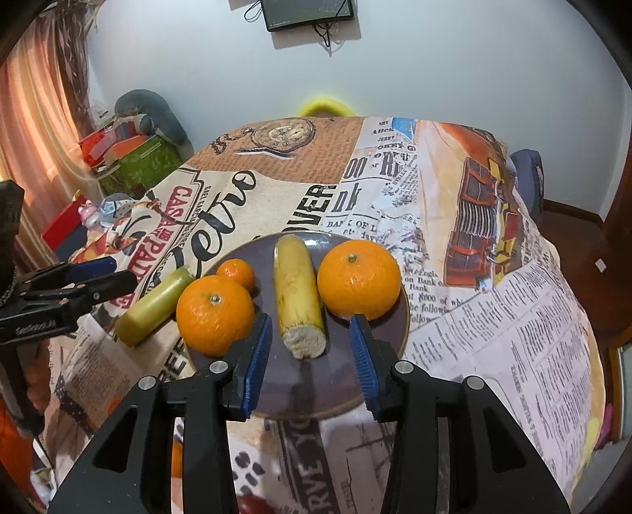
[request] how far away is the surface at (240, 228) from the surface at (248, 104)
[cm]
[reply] 113.3 cm
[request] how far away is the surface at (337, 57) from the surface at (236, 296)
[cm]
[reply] 117.9 cm
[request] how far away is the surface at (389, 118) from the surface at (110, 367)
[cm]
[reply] 61.0 cm
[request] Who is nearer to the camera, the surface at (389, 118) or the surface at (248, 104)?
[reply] the surface at (389, 118)
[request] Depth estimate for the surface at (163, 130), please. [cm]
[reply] 114.1 cm
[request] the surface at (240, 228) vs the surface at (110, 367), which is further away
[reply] the surface at (240, 228)
